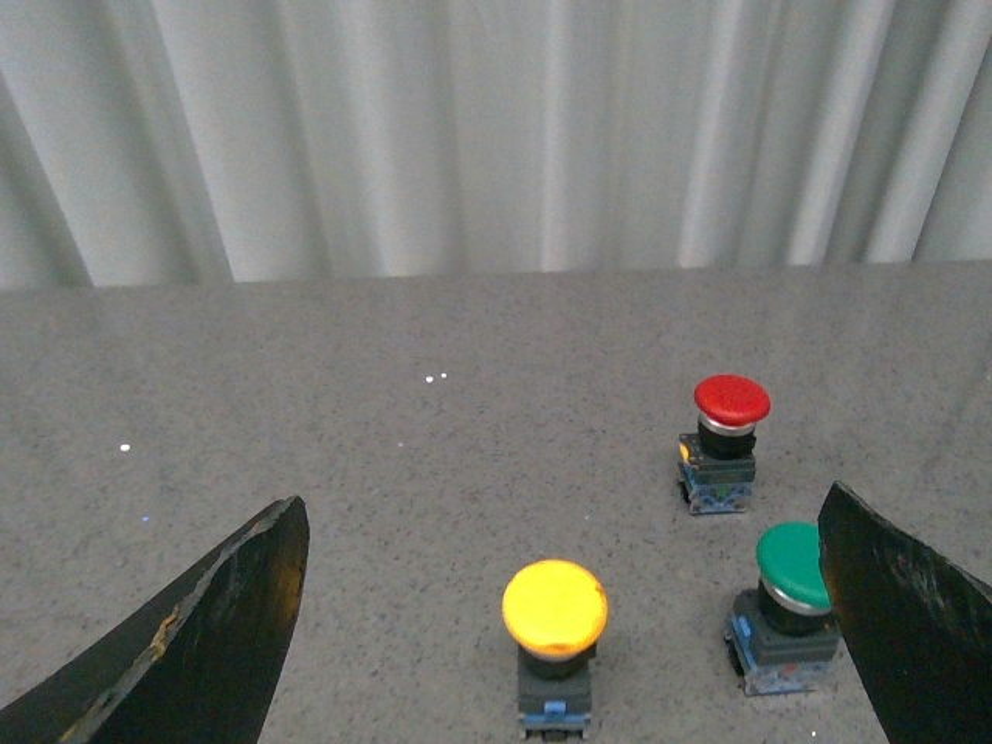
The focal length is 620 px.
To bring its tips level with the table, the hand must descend 19.2 cm.
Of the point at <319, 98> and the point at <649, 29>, the point at <319, 98> is lower.
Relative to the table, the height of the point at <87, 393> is 0.0 cm.
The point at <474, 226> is 4.4 cm above the table.
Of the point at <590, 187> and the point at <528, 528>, the point at <528, 528> is lower.
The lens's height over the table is 26.7 cm.
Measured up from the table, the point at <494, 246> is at 2.5 cm.
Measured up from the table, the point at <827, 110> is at 14.6 cm.
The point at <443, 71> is 19.0 cm above the table.
